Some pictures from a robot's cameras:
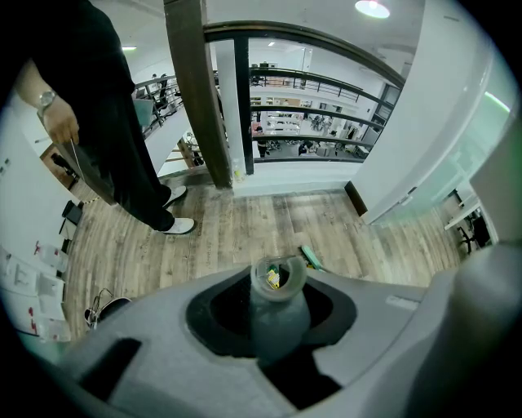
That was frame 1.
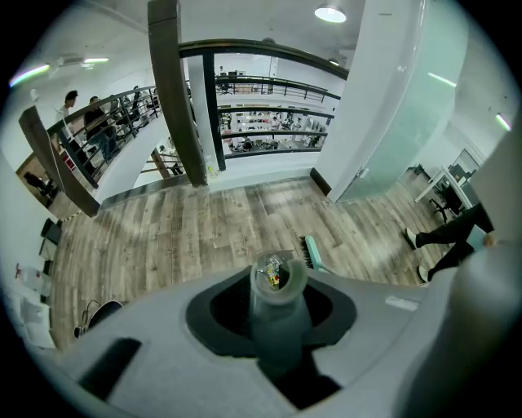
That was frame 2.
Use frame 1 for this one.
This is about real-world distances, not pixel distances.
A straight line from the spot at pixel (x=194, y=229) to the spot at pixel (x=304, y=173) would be 0.984 meters long.
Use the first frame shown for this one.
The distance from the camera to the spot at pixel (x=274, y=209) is 0.943 meters.
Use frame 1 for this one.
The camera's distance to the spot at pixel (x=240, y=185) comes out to 0.943 meters.
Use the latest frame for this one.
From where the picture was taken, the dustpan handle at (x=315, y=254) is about 0.556 meters away.
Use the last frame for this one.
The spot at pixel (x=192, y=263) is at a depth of 0.694 meters.
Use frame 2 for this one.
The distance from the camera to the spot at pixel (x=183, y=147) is 0.738 meters.
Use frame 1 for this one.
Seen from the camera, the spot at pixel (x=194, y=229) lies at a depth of 0.838 meters.
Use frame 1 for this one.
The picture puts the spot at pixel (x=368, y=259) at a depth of 0.723 meters.
